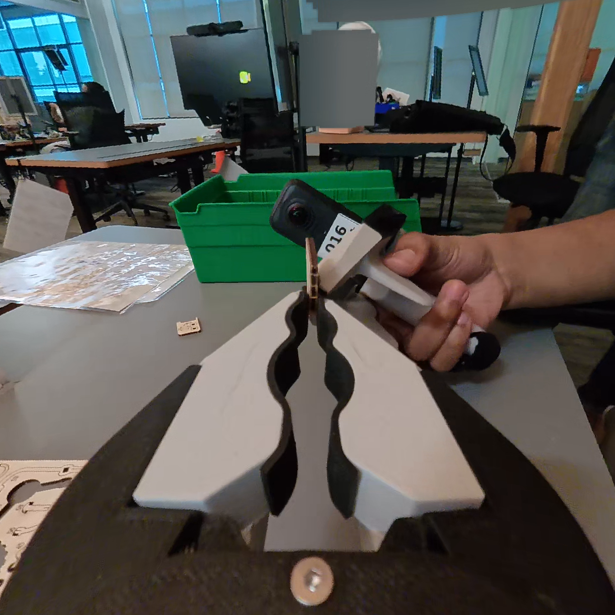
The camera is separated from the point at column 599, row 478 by 0.202 meters.
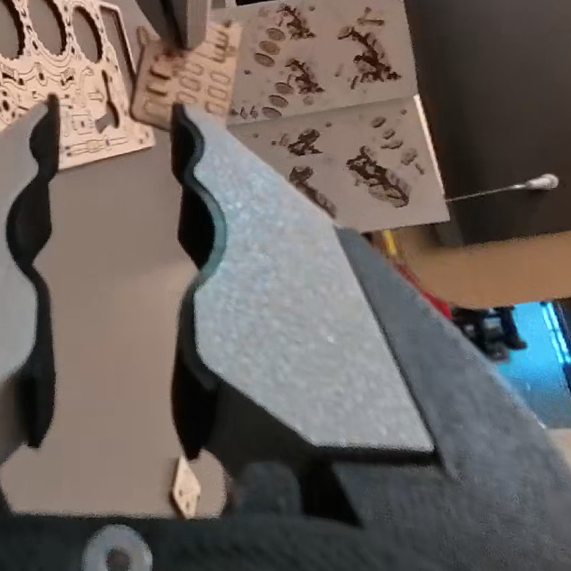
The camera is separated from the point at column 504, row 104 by 0.461 meters.
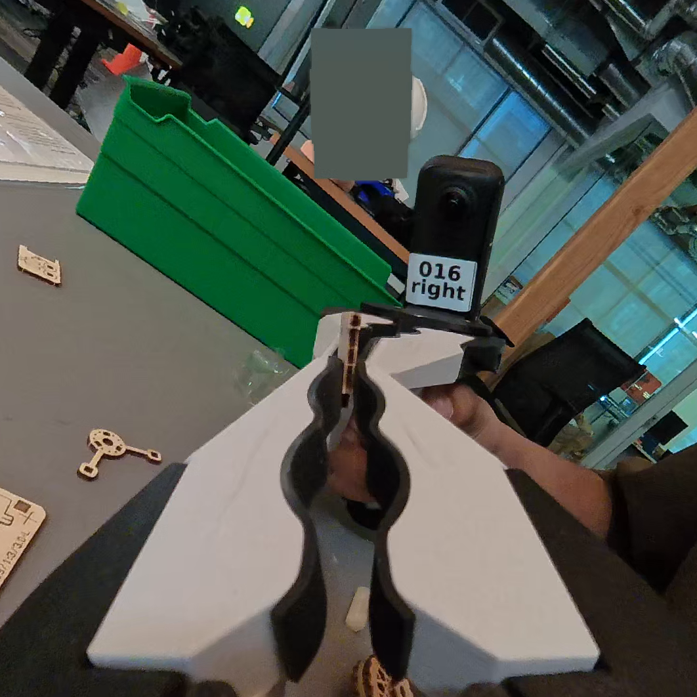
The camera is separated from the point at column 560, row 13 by 4.633 meters.
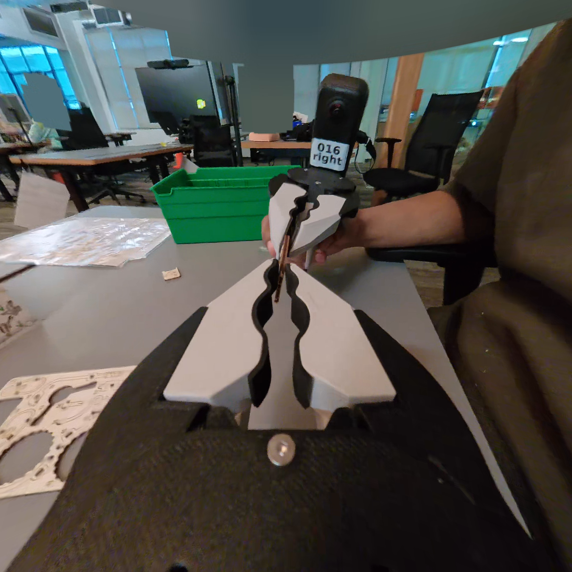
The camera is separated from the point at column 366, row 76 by 4.658 meters.
